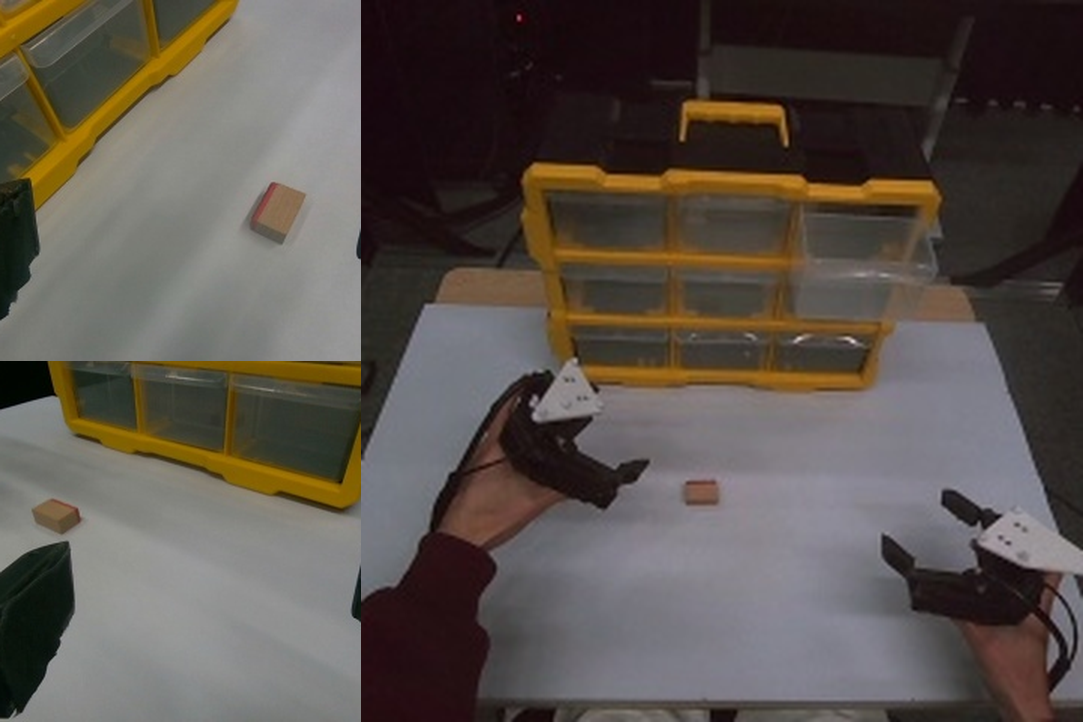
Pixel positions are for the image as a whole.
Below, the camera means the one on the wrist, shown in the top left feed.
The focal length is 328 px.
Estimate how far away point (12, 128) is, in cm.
21.5
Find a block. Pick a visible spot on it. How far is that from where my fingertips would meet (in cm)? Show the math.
Where the fingertips would meet: at (194, 202), depth ~ 11.4 cm
Block: at (280, 211), depth ~ 21.5 cm
Ahead = object depth - fingertip depth = 21.5 - 11.4 = 10.1 cm
Right of the fingertips ~ 6.5 cm
Down from the fingertips ~ 1.3 cm
Distance = sqrt(ahead**2 + right**2 + down**2) = sqrt(10.1**2 + 6.5**2 + 1.3**2) = 12.1 cm
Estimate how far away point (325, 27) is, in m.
0.347
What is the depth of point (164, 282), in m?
0.212
